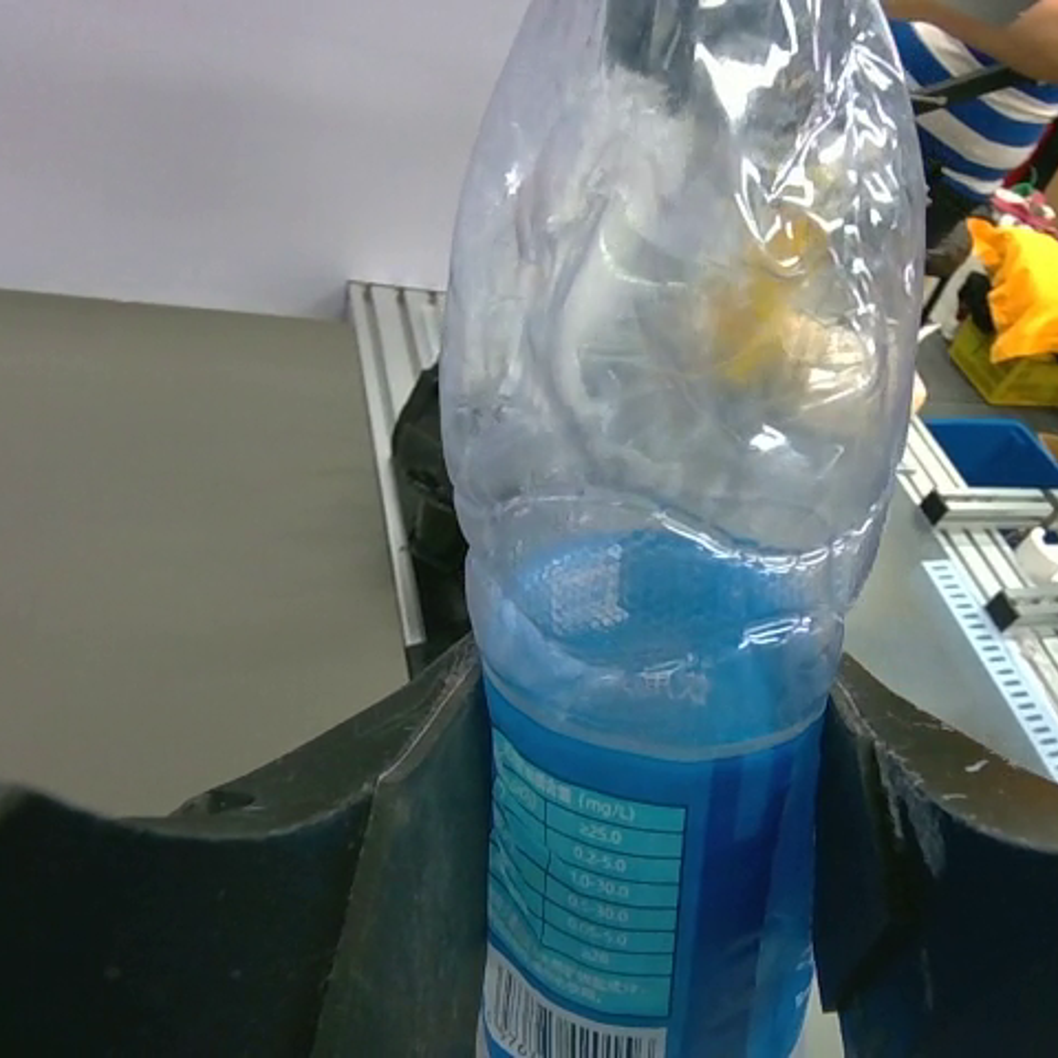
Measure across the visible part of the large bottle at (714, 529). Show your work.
True size ≈ 5.1 cm
Edges: (461, 529), (880, 529)
Apparent size = 880 - 461 = 419 px
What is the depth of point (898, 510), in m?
0.829
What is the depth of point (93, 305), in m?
0.657
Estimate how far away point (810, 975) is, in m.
0.117
